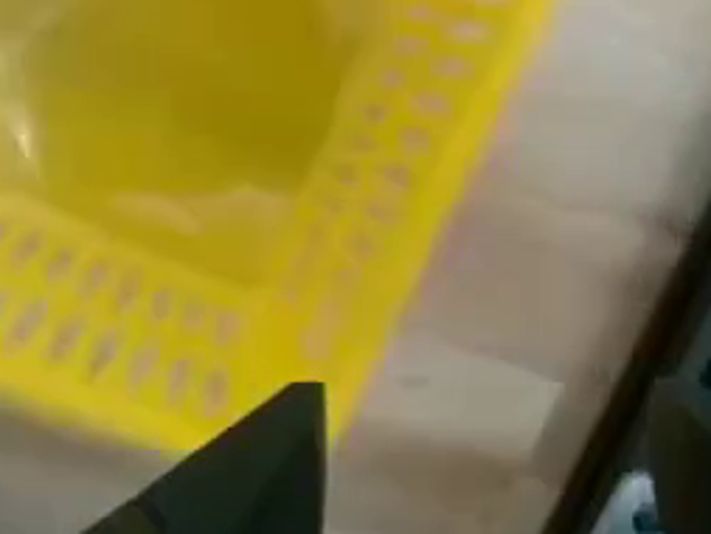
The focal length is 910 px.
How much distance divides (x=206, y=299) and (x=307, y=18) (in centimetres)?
6.4

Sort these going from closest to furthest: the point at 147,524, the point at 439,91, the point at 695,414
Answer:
the point at 147,524 < the point at 695,414 < the point at 439,91

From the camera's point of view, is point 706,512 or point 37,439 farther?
point 37,439

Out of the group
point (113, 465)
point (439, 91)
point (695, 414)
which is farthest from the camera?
point (113, 465)

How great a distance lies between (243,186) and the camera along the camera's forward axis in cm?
20.6

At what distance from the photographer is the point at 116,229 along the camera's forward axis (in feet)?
0.67

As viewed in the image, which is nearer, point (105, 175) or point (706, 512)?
point (706, 512)

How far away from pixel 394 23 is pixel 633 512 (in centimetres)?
12.8

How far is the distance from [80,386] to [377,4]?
0.10 meters

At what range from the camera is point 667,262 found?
0.727ft

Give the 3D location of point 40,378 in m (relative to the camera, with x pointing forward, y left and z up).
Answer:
(0.155, 0.052, -0.018)

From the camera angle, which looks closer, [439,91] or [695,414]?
[695,414]

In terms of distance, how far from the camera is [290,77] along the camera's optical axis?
201mm

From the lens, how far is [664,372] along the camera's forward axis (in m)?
0.22

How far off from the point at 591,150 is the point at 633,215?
0.065ft

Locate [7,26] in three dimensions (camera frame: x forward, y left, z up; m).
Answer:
(0.193, 0.071, 0.049)

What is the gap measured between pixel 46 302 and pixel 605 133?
5.02 inches

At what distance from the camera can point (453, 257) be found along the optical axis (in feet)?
0.71

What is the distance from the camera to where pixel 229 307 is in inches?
7.91

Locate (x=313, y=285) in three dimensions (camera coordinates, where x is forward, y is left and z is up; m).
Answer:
(0.188, 0.008, -0.004)

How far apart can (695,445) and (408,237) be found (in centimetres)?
7.3

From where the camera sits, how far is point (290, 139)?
204 mm

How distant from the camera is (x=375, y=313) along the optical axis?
6.26 inches
